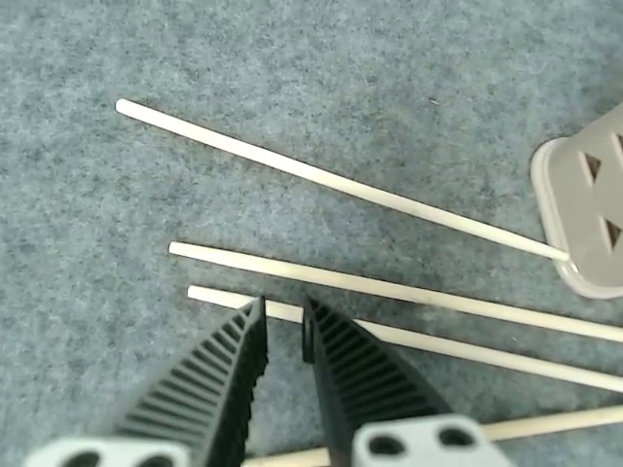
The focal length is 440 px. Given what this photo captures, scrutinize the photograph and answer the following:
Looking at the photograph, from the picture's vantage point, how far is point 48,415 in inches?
5.67

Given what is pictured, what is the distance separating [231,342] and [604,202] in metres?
0.13

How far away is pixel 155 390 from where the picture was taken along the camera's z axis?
0.09 metres

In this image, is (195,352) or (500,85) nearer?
(195,352)

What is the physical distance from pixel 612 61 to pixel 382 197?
0.12 metres

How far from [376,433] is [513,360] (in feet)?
0.35

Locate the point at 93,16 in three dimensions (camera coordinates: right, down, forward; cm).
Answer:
(-8.6, -9.0, 17.7)

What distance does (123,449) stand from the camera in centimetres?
7.0

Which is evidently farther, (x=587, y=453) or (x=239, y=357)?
(x=587, y=453)

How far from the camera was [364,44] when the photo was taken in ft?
0.60

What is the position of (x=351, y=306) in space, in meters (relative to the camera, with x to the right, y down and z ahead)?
(0.016, 0.025, 0.159)

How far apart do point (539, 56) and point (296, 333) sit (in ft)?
0.51

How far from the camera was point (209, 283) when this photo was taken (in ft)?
0.52

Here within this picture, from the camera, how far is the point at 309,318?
12.2cm

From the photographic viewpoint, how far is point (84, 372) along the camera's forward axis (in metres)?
0.15

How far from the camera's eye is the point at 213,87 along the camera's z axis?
0.17 meters

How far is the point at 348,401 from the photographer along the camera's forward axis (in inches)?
3.44

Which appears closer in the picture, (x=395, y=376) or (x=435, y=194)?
(x=395, y=376)

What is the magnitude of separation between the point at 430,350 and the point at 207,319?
0.261 ft

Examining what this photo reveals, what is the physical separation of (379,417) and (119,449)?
0.04 m

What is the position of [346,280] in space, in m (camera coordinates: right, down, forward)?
(0.014, 0.015, 0.160)
